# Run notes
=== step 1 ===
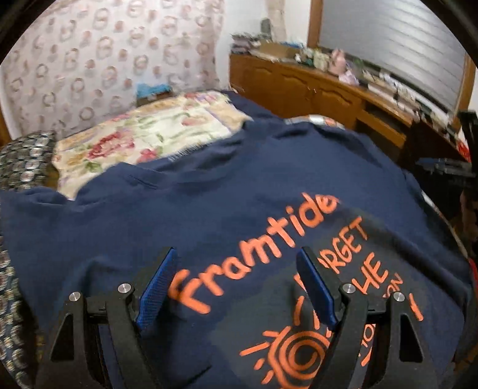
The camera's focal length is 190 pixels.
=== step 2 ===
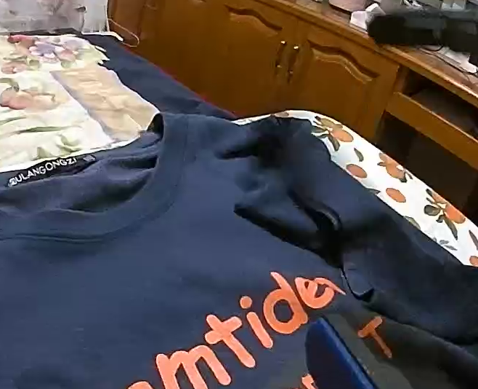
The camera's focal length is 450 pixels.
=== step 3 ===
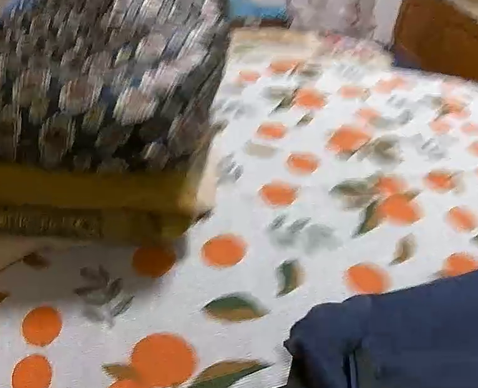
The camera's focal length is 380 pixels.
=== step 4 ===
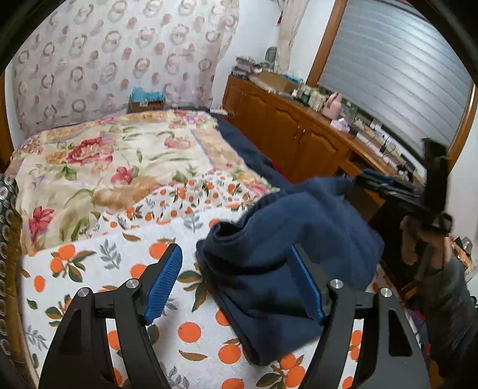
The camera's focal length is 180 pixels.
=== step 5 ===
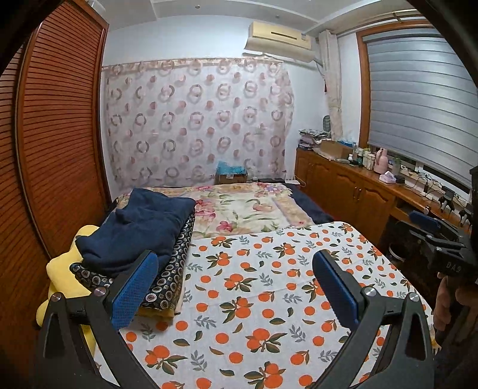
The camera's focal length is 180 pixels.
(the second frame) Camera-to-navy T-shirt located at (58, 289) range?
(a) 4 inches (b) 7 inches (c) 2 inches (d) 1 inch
(b) 7 inches
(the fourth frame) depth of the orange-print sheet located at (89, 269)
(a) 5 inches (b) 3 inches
(a) 5 inches
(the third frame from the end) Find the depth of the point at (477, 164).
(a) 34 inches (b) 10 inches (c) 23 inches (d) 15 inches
(b) 10 inches
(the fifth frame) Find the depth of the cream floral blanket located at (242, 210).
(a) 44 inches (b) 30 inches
(a) 44 inches
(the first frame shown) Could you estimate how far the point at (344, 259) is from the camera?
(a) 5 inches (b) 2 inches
(a) 5 inches
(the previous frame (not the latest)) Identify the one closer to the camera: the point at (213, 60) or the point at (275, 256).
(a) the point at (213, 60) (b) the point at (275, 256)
(b) the point at (275, 256)
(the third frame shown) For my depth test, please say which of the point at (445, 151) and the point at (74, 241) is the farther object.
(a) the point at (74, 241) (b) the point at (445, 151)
(b) the point at (445, 151)
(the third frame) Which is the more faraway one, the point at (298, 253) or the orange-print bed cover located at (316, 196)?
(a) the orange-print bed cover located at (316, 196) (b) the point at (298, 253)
(a) the orange-print bed cover located at (316, 196)
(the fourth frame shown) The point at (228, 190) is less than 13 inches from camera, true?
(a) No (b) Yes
(a) No
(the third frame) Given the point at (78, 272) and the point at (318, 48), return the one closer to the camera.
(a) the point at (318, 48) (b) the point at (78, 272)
(b) the point at (78, 272)
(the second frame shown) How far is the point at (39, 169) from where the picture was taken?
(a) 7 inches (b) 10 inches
(b) 10 inches
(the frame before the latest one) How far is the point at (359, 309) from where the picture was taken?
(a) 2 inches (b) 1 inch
(a) 2 inches
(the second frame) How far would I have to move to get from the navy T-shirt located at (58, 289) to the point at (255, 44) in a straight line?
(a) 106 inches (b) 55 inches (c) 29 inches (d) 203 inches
(b) 55 inches
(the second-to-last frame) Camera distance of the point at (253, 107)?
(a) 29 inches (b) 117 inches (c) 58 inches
(c) 58 inches
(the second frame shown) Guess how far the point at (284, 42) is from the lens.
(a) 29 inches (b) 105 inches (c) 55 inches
(c) 55 inches
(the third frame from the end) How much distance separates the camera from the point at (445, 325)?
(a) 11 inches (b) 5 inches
(b) 5 inches
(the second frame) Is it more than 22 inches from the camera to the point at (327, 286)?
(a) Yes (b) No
(b) No
